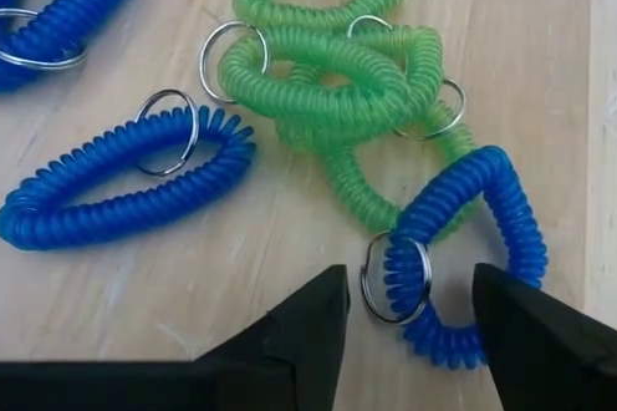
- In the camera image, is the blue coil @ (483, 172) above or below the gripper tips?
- Above.
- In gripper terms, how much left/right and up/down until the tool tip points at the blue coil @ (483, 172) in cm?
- 2.1 centimetres right, 2.7 centimetres up.
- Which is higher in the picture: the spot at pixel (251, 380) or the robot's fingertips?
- The robot's fingertips.
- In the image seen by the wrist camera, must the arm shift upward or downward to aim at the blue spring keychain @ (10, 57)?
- Up.
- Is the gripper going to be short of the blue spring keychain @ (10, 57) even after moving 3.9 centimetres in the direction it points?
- Nope.
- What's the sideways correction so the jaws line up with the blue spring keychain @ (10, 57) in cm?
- 10.8 centimetres left.
